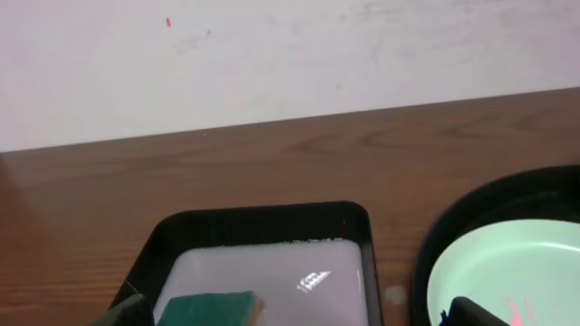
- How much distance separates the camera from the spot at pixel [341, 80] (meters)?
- About 0.584 meters.
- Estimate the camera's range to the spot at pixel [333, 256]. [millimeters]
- 336 millimeters from the camera.
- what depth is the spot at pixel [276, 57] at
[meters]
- Maybe 0.569 meters.
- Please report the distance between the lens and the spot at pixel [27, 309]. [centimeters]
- Around 33.6 centimeters.
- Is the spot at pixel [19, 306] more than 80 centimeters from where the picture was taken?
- nope
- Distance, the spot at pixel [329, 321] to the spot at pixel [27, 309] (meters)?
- They're about 0.263 meters apart.
